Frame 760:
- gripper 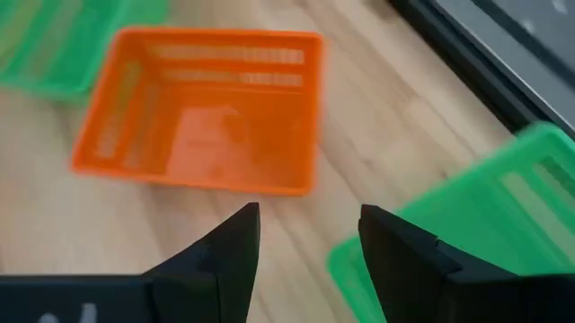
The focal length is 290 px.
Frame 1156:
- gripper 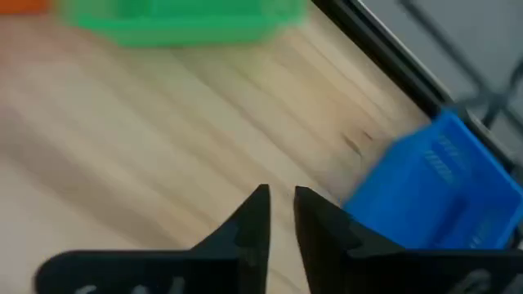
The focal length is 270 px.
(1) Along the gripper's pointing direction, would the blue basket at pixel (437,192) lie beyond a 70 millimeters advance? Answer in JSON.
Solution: {"value": true}
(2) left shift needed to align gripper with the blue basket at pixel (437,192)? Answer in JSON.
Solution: {"value": false}
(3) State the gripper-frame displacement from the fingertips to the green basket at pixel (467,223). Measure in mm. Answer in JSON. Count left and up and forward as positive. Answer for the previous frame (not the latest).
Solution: {"left_mm": -119, "up_mm": -57, "forward_mm": 82}
